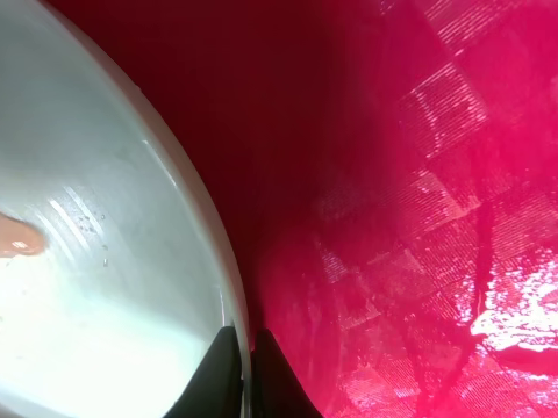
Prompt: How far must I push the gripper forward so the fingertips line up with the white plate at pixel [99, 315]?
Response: Approx. 22 mm.

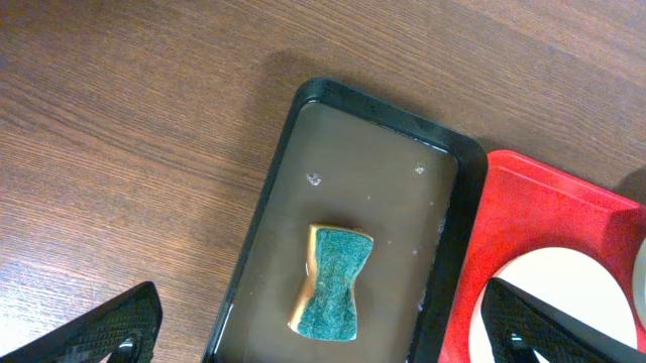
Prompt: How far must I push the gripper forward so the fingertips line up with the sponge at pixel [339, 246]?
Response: Approx. 162 mm.

